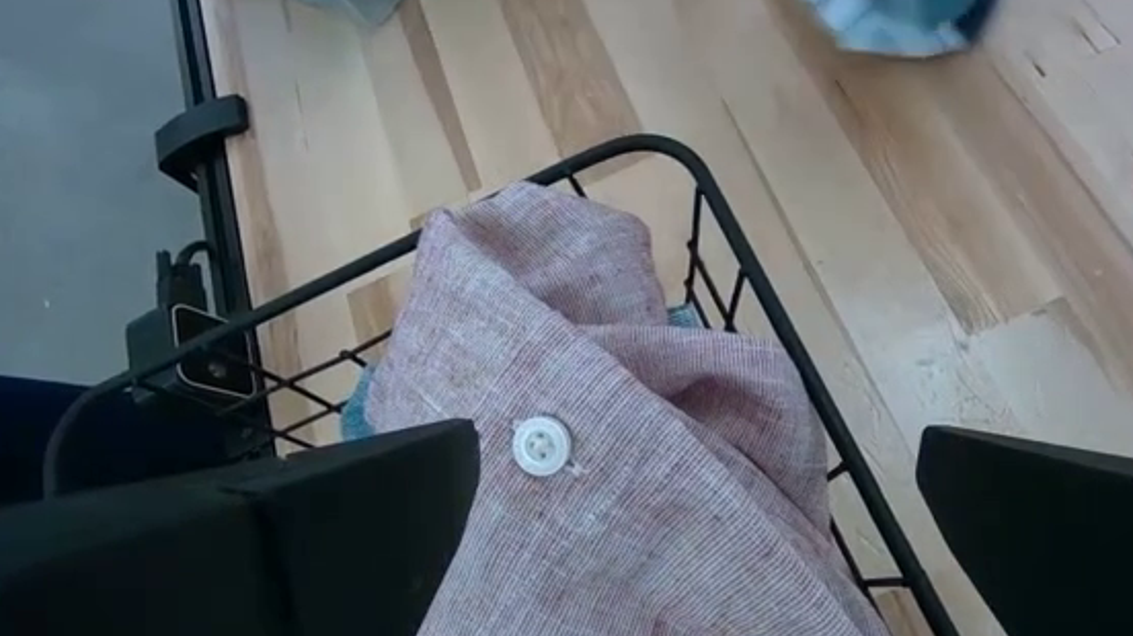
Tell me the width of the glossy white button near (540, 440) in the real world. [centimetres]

Around 1.3 cm, I'd say.

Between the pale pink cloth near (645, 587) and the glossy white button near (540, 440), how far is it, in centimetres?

I get 4.1 cm.

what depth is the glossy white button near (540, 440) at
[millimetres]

Roughly 146 mm.

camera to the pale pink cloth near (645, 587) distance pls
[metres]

That's 0.149 m.

